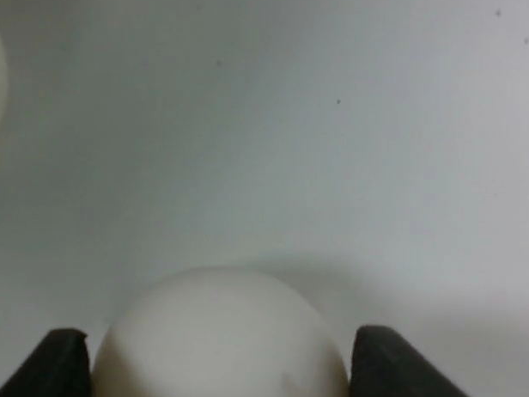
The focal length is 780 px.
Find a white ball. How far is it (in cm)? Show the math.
Location: (220, 377)
Endpoints: (94, 375), (345, 375)
Apparent span = 345 - 94 = 251 px
Real span: about 3.7 cm
Depth = focal length * real span / apparent span = 780 * 3.7 / 251 = 11.5 cm
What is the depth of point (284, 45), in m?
0.140
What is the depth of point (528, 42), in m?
0.147
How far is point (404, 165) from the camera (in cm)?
14.2
